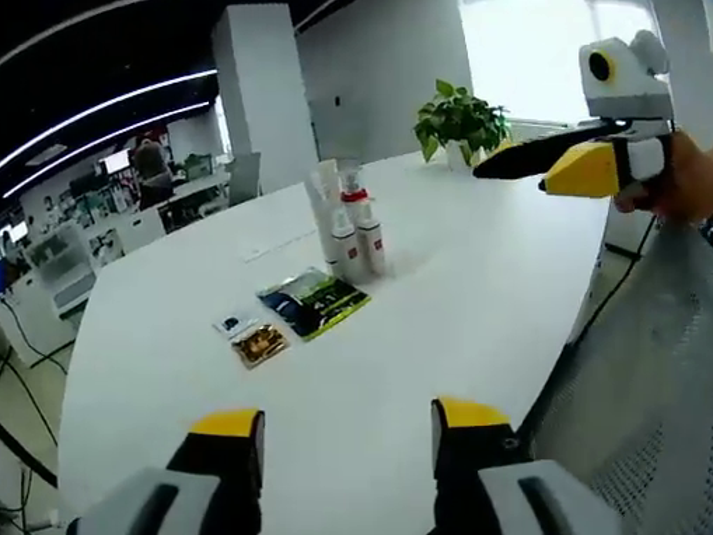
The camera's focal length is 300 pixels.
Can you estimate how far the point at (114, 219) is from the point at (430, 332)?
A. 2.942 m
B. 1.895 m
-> A
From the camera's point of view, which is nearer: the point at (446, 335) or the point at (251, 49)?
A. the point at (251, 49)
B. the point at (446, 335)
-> B
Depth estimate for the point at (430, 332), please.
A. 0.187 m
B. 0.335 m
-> B
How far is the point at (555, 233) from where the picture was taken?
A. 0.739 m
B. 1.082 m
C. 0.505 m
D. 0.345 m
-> C
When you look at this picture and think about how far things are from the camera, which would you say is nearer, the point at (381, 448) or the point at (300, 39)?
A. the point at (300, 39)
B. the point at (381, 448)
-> B
